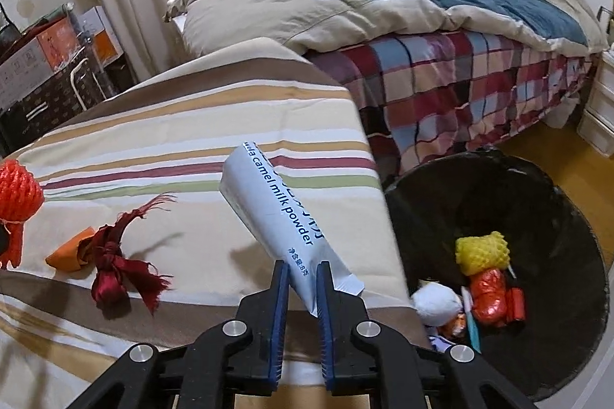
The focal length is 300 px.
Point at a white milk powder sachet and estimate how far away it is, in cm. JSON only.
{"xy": [276, 214], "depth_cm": 13.2}
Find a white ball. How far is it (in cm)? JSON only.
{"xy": [437, 304], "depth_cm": 27.0}
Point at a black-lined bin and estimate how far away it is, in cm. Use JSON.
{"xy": [548, 194], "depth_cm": 26.7}
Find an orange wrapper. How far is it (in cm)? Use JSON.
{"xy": [74, 252], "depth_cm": 17.0}
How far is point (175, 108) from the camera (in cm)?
32.1
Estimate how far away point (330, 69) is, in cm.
42.9
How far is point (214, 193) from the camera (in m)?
0.218
